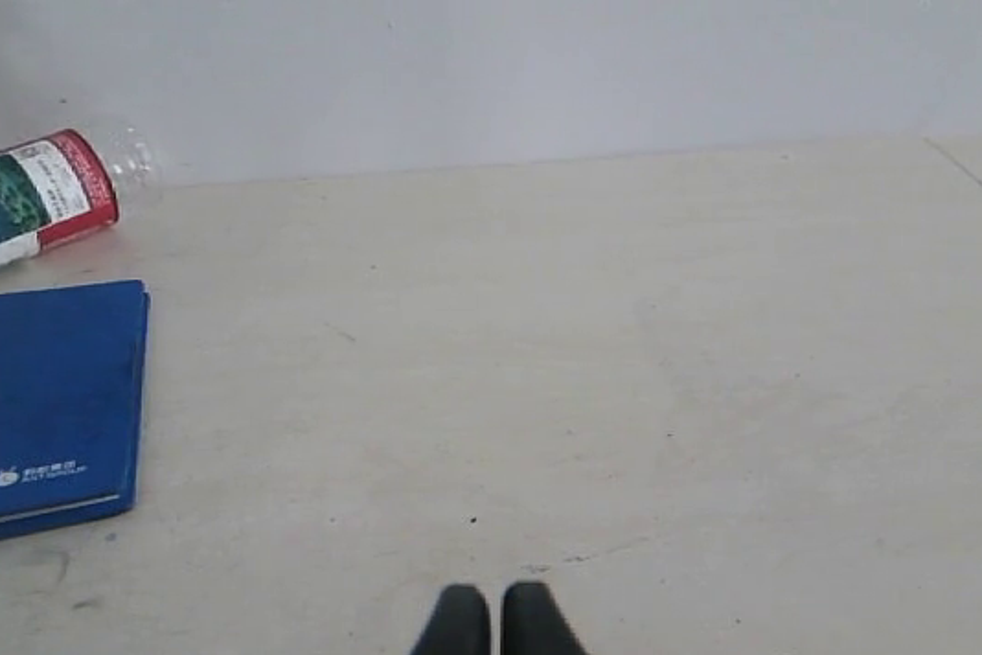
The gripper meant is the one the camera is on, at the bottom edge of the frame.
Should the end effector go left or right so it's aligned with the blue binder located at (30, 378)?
left
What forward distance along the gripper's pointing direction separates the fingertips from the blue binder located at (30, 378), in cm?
31.4 centimeters
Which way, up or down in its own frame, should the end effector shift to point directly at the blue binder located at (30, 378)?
down
